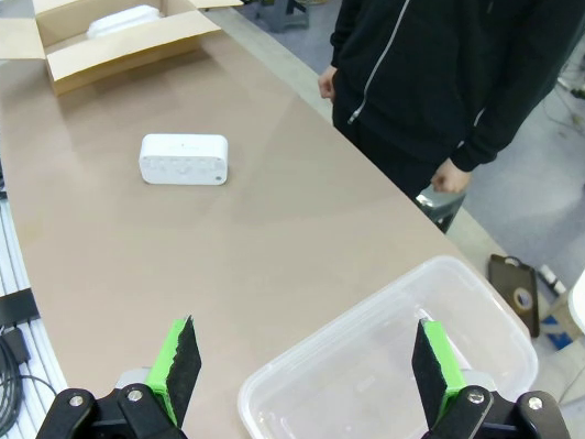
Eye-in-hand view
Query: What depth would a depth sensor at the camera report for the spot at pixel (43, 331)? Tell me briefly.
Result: Estimated at 22.7 in.
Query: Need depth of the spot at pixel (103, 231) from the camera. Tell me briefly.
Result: Somewhere near 21.8 in.
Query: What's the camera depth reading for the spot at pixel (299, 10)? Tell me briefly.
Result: Roughly 108.4 in.
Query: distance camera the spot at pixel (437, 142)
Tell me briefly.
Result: Somewhere near 30.3 in.
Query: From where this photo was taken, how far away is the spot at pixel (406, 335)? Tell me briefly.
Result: Approximately 20.7 in.
